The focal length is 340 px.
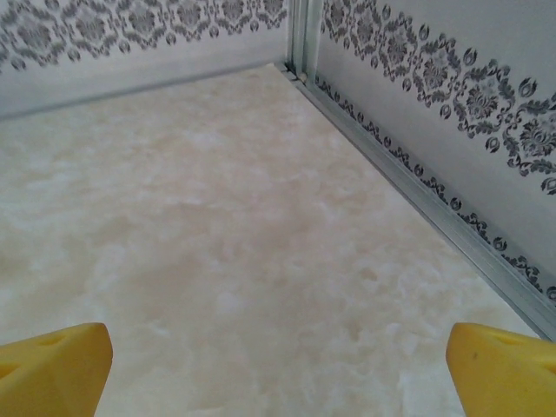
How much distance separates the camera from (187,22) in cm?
44.3

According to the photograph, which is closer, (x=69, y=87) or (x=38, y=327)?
(x=38, y=327)

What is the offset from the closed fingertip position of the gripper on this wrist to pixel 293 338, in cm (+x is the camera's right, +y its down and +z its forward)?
(1.0, 5.0, 13.7)

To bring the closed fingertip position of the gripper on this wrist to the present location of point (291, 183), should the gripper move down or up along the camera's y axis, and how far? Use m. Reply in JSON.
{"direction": "up", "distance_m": 0.063}

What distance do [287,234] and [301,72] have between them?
339mm

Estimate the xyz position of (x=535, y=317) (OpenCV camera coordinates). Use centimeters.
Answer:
(18.8, 7.7, 24.6)

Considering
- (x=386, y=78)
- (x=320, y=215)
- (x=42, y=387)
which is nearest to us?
(x=42, y=387)

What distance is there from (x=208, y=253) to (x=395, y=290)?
0.148m

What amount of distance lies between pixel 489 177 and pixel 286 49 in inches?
14.00

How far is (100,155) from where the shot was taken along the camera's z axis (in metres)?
0.354

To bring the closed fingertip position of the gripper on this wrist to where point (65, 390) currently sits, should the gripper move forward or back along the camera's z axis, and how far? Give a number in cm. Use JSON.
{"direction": "back", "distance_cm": 1.8}

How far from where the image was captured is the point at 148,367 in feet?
0.708

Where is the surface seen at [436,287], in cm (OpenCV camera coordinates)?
(12.0, 5.8, 25.8)

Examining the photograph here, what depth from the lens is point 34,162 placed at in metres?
0.344

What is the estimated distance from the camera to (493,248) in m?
0.334

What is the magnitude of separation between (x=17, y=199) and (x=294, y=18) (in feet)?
1.371

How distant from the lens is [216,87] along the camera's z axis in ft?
1.475

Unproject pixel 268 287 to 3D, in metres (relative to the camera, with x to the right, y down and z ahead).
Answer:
(-0.008, 0.057, 0.256)

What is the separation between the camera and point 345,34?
17.49 inches

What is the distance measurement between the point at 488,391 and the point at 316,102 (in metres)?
0.411

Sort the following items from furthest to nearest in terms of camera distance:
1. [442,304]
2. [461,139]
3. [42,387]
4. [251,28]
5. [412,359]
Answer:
1. [251,28]
2. [461,139]
3. [442,304]
4. [412,359]
5. [42,387]

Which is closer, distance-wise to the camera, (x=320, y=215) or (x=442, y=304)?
(x=442, y=304)

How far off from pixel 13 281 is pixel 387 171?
0.346 metres

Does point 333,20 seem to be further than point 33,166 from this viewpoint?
Yes

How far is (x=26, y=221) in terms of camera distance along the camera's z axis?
0.962ft

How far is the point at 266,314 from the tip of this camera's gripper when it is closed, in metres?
0.153

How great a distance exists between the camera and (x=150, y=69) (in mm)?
462
